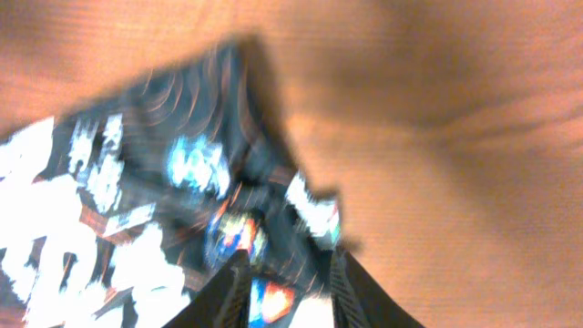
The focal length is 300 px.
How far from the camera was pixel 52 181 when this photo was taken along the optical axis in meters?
0.220

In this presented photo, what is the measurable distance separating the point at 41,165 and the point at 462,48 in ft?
1.081

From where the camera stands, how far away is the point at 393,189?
0.733 feet

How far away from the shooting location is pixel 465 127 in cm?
22.2

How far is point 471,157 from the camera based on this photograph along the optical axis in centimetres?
22.3

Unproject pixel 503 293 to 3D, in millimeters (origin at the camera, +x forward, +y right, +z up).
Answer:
(224, 164, -101)

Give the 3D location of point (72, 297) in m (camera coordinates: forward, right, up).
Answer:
(0.222, -0.164, -0.102)

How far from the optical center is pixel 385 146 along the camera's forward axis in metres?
0.223

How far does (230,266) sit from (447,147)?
7.93 inches

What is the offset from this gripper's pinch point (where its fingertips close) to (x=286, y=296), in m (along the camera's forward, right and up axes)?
(0.125, -0.001, -0.065)

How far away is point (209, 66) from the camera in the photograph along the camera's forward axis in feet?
0.723

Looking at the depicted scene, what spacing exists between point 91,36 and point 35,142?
0.090m

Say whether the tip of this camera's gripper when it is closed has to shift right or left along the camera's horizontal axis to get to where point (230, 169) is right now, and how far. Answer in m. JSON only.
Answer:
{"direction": "left", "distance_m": 0.043}

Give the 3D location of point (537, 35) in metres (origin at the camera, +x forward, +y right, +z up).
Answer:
(0.221, 0.188, 0.096)

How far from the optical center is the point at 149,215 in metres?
0.220

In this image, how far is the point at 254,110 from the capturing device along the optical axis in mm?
222

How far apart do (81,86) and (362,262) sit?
25.3 cm

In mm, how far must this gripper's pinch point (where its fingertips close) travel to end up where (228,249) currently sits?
134

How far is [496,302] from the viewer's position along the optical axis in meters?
0.224

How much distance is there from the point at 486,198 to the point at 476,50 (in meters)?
0.112

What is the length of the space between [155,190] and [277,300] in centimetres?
12.2

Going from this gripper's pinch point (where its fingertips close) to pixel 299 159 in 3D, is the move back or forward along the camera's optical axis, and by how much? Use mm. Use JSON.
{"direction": "forward", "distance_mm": 129}
